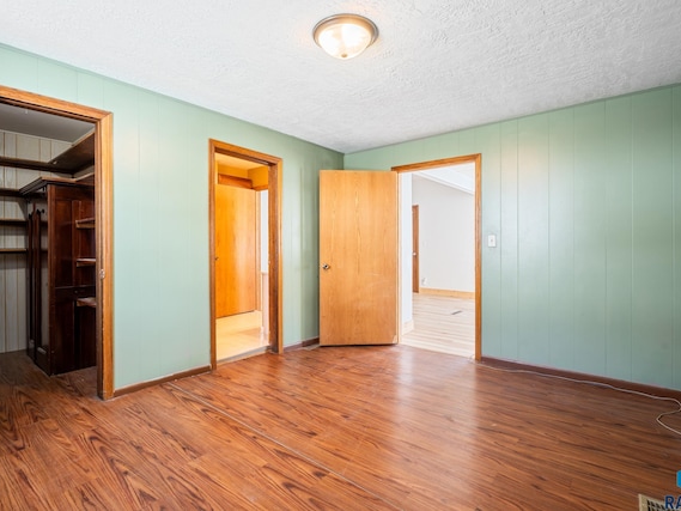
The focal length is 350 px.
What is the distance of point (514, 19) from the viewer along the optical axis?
195 cm

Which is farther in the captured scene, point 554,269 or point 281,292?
point 281,292

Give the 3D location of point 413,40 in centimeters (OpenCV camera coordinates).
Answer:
(43, -130, 212)

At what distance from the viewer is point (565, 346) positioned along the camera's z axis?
10.5ft

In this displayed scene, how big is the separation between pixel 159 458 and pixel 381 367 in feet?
6.80

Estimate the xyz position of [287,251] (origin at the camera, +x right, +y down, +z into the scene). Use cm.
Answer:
(-61, -4, 395)

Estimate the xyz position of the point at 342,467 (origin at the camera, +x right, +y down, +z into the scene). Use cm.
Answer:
(1, 110, 181)

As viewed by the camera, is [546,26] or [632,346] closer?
[546,26]

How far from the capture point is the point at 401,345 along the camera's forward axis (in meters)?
4.24

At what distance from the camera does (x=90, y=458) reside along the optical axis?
1.82 meters

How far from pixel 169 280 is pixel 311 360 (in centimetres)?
161

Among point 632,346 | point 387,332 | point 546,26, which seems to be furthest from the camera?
point 387,332

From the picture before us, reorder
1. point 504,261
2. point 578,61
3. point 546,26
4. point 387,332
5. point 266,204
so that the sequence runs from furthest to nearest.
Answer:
point 266,204
point 387,332
point 504,261
point 578,61
point 546,26

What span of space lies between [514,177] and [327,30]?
235 centimetres

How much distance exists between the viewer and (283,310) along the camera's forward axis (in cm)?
389

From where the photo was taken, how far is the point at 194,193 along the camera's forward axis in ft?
9.99

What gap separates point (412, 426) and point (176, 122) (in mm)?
2973

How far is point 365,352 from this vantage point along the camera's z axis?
3.96 metres

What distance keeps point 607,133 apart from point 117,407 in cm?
437

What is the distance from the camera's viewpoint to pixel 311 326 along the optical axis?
14.0 ft

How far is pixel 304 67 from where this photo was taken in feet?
7.96

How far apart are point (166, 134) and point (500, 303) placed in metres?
3.44

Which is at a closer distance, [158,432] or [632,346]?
[158,432]
